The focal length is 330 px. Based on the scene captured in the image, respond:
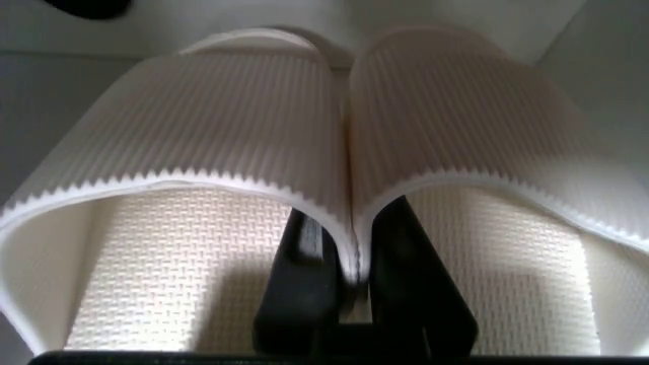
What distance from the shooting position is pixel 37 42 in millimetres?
228

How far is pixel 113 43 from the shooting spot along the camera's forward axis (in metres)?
0.231

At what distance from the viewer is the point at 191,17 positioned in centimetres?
21.4

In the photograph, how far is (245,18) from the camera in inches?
8.32

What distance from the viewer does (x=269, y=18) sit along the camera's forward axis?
0.209 meters

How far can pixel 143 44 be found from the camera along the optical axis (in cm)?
23.2

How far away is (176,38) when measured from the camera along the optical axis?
22.7 centimetres

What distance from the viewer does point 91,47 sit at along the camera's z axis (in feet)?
0.768

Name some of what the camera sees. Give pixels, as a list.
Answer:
- white slippers [212, 132]
